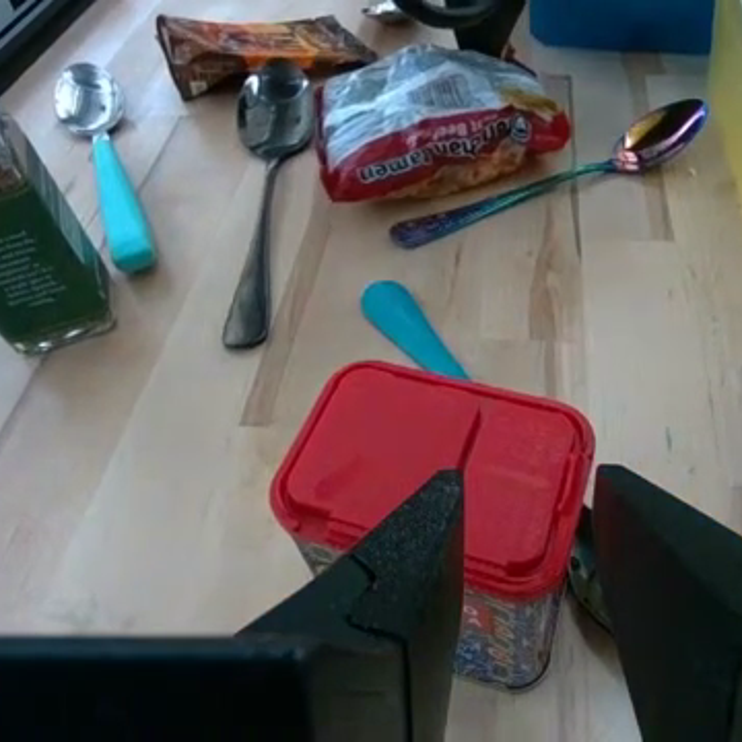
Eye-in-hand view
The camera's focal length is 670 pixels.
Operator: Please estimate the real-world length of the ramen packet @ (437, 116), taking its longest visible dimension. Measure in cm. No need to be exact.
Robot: Maybe 12 centimeters.
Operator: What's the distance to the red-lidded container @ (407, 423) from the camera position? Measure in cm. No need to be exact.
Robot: 15 centimeters, roughly.
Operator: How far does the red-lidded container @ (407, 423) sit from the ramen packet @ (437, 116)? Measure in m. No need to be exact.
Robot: approx 0.20 meters
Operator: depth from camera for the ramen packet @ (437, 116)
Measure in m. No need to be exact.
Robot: The depth is 0.31 meters.
